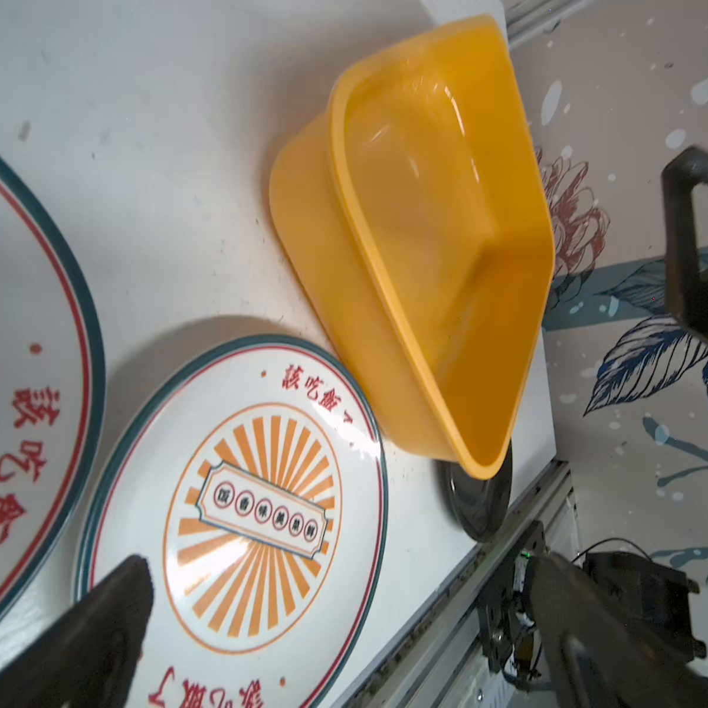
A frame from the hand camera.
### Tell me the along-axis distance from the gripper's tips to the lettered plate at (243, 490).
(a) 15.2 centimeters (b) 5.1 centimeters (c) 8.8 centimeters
c

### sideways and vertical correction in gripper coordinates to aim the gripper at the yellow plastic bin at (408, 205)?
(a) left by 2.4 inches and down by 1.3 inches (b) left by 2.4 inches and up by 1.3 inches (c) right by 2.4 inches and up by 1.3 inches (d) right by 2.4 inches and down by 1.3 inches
c

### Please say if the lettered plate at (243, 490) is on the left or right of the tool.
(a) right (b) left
b

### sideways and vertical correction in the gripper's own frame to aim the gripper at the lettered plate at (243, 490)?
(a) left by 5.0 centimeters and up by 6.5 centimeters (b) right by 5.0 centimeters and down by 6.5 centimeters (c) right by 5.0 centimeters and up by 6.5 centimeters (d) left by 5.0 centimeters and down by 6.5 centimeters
d

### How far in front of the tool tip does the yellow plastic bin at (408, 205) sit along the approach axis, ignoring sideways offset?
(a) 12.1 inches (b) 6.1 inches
a

